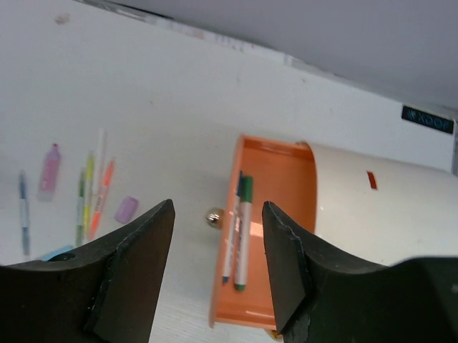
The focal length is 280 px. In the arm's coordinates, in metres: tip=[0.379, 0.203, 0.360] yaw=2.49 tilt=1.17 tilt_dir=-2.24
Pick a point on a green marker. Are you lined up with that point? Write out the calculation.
Green marker: at (243, 229)
Going straight down, the gripper lands at: (216, 241)
Offset right in the image ≈ 0.028 m
Offset up in the image ≈ 0.004 m
Image right, in the arm's axes = (cos(yaw), sin(yaw)) = (cos(2.49), sin(2.49)) = (-0.795, 0.606)
Image up, in the arm's axes = (-sin(yaw), cos(yaw)) = (-0.606, -0.795)
Move = offset right × image right + offset up × image up = 0.028 × (-0.795, 0.606) + 0.004 × (-0.606, -0.795) = (-0.025, 0.014) m
Target = tip + move = (0.379, 0.203) + (-0.025, 0.014) = (0.354, 0.217) m
Distance to move = √((-0.025)² + 0.014²) = 0.029 m
Lined up (within 0.02 m)? 0.029 ≥ 0.02, so no
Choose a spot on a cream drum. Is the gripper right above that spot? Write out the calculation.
Cream drum: at (373, 207)
Going straight down, the gripper lands at: (216, 241)
Offset right in the image ≈ 0.139 m
Offset up in the image ≈ 0.018 m
Image right, in the arm's axes = (cos(yaw), sin(yaw)) = (cos(2.49), sin(2.49)) = (-0.795, 0.606)
Image up, in the arm's axes = (-sin(yaw), cos(yaw)) = (-0.606, -0.795)
Move = offset right × image right + offset up × image up = 0.139 × (-0.795, 0.606) + 0.018 × (-0.606, -0.795) = (-0.121, 0.070) m
Target = tip + move = (0.379, 0.203) + (-0.121, 0.070) = (0.258, 0.273) m
Distance to move = √((-0.121)² + 0.070²) = 0.140 m
Lined up (within 0.02 m)? 0.140 ≥ 0.02, so no
